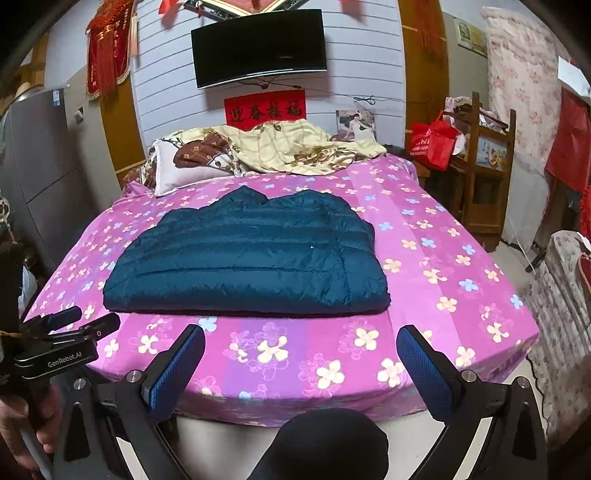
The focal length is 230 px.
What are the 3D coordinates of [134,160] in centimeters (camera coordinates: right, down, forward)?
(-116.9, -73.5, 120.3)

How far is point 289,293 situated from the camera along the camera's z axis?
1.047 feet

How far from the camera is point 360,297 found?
0.319 metres

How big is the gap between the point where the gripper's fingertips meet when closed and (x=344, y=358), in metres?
0.196

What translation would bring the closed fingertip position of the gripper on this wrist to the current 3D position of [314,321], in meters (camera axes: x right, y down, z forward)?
(0.024, 0.054, 0.212)

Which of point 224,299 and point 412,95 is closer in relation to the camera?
point 224,299

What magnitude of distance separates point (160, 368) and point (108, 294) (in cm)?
44.6

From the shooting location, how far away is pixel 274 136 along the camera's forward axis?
1121 millimetres

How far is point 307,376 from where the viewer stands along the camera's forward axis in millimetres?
274

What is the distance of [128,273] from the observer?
1.221ft

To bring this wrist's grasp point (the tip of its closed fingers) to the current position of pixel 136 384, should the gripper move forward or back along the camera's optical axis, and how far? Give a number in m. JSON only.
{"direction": "back", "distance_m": 0.070}

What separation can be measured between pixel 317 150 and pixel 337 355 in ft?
3.401

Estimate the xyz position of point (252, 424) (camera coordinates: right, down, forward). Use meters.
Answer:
(-0.080, 0.286, 0.325)

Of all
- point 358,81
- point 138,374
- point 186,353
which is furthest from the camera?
point 358,81

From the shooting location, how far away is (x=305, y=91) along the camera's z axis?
1.075 metres

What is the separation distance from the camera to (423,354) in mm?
82

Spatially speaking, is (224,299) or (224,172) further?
(224,172)

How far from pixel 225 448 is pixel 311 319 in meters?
0.605

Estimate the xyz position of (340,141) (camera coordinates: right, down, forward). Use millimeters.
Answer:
(226, -640, 1077)

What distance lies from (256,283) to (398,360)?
22.8cm

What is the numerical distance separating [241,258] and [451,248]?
464mm

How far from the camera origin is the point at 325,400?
0.255m

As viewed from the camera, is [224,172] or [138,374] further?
[224,172]

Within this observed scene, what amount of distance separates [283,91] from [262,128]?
0.935 ft

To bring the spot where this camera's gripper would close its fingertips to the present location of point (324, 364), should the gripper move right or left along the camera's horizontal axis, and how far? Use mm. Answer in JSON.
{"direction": "right", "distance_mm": 34}

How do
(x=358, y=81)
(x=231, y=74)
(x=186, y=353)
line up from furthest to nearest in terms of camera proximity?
(x=358, y=81) → (x=231, y=74) → (x=186, y=353)

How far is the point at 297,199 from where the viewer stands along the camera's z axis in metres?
0.517
